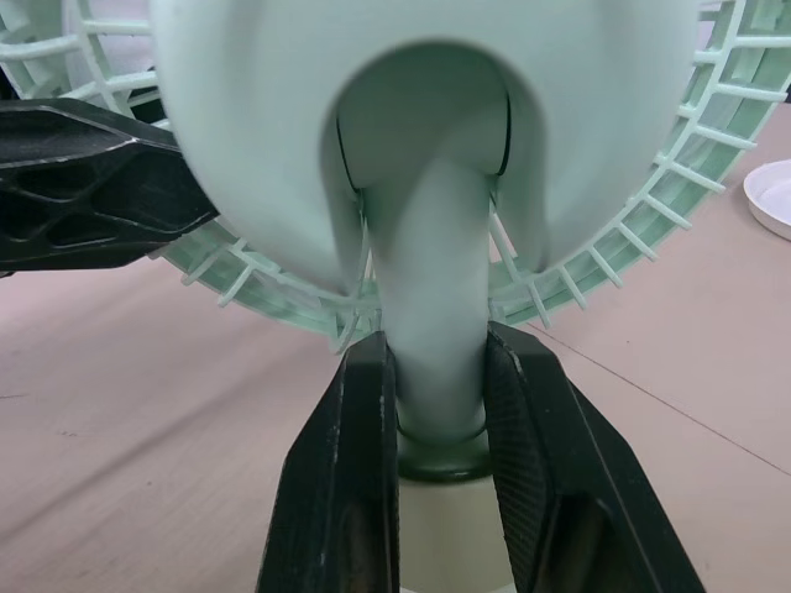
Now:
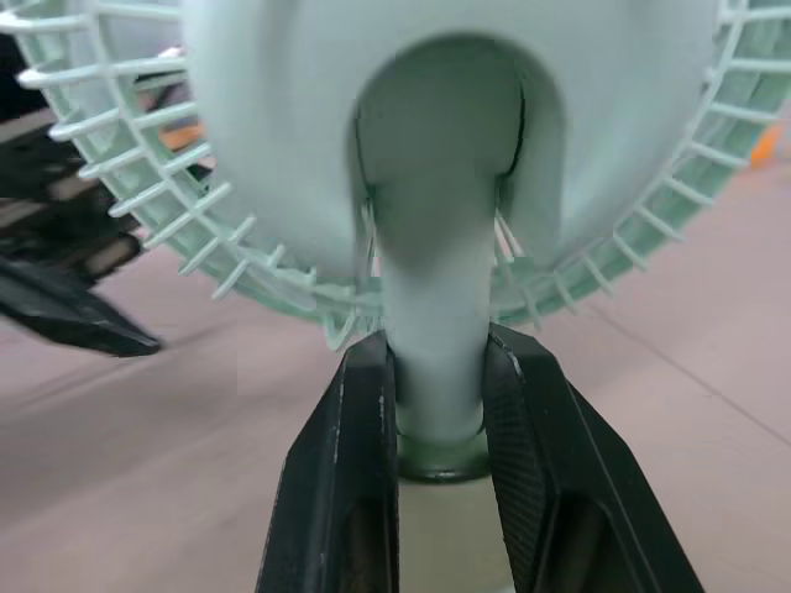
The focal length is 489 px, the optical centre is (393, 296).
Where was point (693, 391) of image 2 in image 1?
hidden
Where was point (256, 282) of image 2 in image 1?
moved
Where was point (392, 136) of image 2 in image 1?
moved
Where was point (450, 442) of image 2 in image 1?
moved
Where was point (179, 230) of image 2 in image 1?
moved
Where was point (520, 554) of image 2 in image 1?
on the gripper
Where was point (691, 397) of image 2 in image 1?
hidden
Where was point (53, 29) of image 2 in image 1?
moved
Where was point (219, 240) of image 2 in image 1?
moved
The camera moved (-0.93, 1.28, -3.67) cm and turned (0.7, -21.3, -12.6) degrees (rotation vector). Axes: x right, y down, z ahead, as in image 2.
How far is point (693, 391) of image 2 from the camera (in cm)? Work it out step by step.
Match in image 1: hidden, so can't triangulate
Estimated depth ≈ 21.6 cm
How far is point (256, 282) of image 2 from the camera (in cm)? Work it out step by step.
Match in image 1: it moved, so can't triangulate
Estimated depth ≈ 9.9 cm
